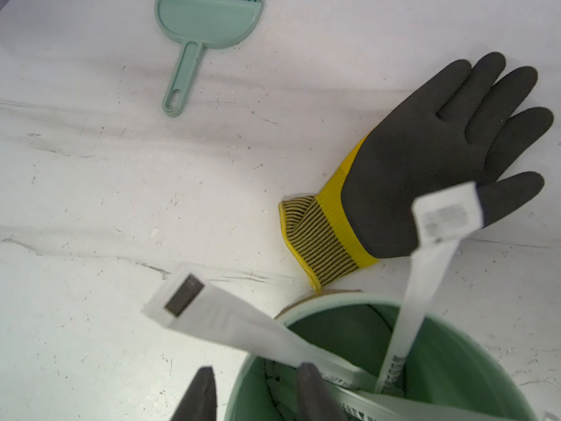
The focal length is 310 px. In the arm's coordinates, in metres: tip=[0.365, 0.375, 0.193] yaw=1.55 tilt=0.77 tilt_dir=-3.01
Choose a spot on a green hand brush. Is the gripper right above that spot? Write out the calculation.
Green hand brush: at (207, 9)
Where the gripper would land: (284, 335)
Gap right in the image ~ -0.075 m
Gap up in the image ~ 0.302 m
Image right, in the arm's axes = (cos(yaw), sin(yaw)) = (cos(1.55), sin(1.55)) = (0.021, 1.000)
Image up, in the arm's axes = (-sin(yaw), cos(yaw)) = (-1.000, 0.021)
Move = gap right * image right + gap up * image up = -0.075 * (0.021, 1.000) + 0.302 * (-1.000, 0.021) = (-0.304, -0.069) m
Target = tip + move = (0.365, 0.375) + (-0.304, -0.069) = (0.061, 0.306) m
Length of the move = sqrt((-0.304)**2 + (-0.069)**2) = 0.312 m
Lined up (within 0.02 m)? 0.312 >= 0.02, so no
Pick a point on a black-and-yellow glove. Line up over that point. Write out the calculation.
Black-and-yellow glove: at (449, 139)
Where the gripper would land: (284, 335)
Gap right in the image ~ 0.136 m
Gap up in the image ~ 0.142 m
Image right, in the arm's axes = (cos(yaw), sin(yaw)) = (cos(1.55), sin(1.55)) = (0.021, 1.000)
Image up, in the arm's axes = (-sin(yaw), cos(yaw)) = (-1.000, 0.021)
Move = gap right * image right + gap up * image up = 0.136 * (0.021, 1.000) + 0.142 * (-1.000, 0.021) = (-0.139, 0.139) m
Target = tip + move = (0.365, 0.375) + (-0.139, 0.139) = (0.226, 0.514) m
Length of the move = sqrt((-0.139)**2 + 0.139**2) = 0.197 m
Lined up to begin with (within 0.02 m)? 0.197 >= 0.02, so no
